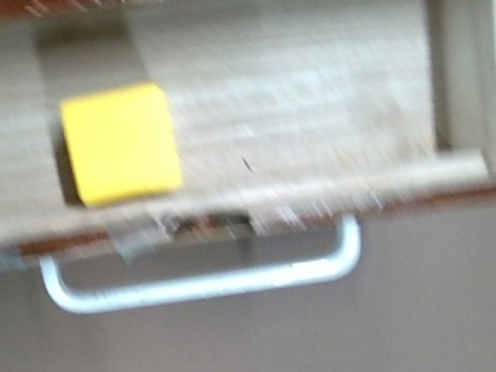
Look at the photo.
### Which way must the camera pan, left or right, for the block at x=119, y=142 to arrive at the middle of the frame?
left

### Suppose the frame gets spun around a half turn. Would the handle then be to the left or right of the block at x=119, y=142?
left

